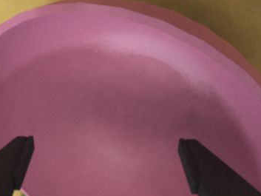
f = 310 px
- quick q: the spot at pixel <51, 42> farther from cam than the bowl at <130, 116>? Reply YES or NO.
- NO
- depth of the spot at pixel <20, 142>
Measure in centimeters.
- 12cm
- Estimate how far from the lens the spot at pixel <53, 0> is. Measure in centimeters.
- 16cm
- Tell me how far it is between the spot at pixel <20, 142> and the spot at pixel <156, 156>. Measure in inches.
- 4in
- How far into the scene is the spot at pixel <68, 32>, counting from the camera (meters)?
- 0.14m
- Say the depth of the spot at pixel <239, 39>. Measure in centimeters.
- 14cm
